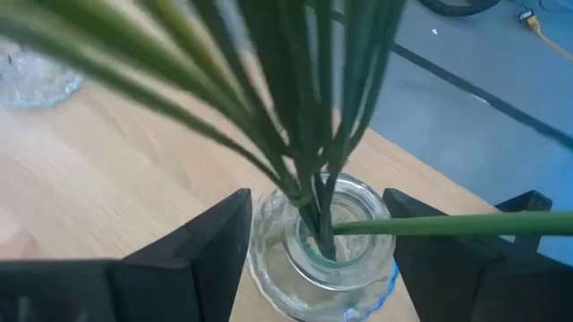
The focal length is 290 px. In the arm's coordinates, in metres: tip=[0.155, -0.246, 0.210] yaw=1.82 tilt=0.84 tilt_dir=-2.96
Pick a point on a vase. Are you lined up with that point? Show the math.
Vase: at (319, 289)
Spot straight below the gripper: (312, 209)
Error right in the picture ≈ 0.004 m
Error up in the picture ≈ -0.027 m
Picture right, in the arm's axes = (cos(yaw), sin(yaw)) = (cos(1.82), sin(1.82)) = (-0.247, 0.969)
Picture up, in the arm's axes = (-sin(yaw), cos(yaw)) = (-0.969, -0.247)
Move = error right * picture right + error up * picture up = 0.004 * (-0.247, 0.969) + (-0.027) * (-0.969, -0.247) = (0.025, 0.011) m
New position = tip + move = (0.155, -0.246) + (0.025, 0.011) = (0.180, -0.235) m
Distance to move = sqrt(0.025^2 + 0.011^2) = 0.027 m
Lined up (within 0.02 m)? 0.027 >= 0.02, so no
